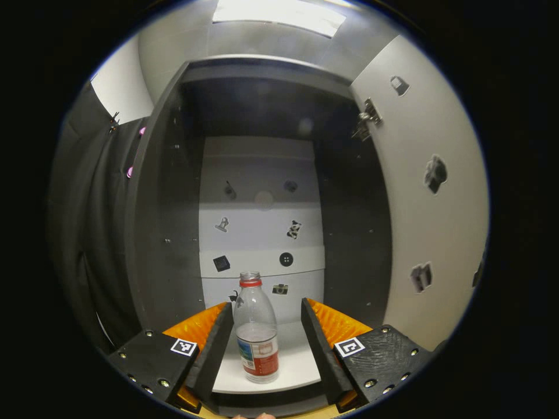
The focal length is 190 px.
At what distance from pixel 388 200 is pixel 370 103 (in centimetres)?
22.7

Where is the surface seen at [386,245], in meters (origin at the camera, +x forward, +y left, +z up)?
(0.282, -0.191, -0.071)

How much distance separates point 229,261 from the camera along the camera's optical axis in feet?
1.501

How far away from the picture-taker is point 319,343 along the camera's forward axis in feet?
0.269

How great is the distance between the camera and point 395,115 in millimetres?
236

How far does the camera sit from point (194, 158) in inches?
15.73

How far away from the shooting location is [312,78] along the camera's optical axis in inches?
11.21

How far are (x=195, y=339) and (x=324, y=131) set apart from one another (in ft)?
1.898

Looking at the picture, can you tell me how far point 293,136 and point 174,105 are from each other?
0.405m

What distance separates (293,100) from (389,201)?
30.1cm

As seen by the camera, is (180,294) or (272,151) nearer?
(180,294)

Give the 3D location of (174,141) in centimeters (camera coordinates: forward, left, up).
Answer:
(24.5, 16.6, 12.7)

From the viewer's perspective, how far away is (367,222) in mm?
342

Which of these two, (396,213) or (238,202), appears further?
(238,202)

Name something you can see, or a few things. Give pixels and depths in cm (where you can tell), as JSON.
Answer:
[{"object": "white shelf", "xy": [297, 364]}, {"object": "clear plastic bottle", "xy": [257, 331]}, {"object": "open dark cabinet", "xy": [162, 233], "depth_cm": 21.2}, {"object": "cabinet door", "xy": [425, 203], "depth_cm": 20.6}]

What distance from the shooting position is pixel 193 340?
79 mm

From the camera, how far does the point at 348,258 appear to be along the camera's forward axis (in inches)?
15.63

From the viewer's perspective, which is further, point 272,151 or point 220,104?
point 272,151
